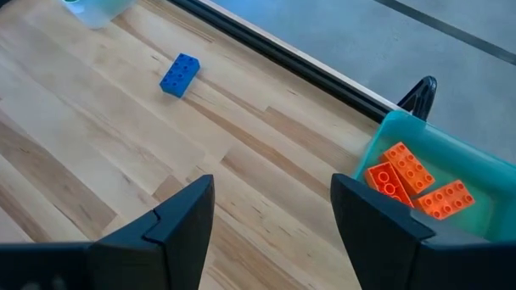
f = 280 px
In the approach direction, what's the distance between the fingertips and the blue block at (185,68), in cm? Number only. 33.9
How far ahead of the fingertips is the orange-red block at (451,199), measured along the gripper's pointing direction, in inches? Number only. 7.7
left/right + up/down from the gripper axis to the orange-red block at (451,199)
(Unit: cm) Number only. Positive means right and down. +23.8, +13.6
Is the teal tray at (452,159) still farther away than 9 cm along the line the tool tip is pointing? Yes.
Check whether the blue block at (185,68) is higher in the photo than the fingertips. Yes.
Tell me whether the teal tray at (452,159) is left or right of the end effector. right
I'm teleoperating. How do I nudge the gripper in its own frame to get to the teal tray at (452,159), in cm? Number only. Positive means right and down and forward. +25.0, +9.4, +22.4
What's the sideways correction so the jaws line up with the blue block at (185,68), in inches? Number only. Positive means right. -4.4
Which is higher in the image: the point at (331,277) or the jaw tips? The jaw tips.
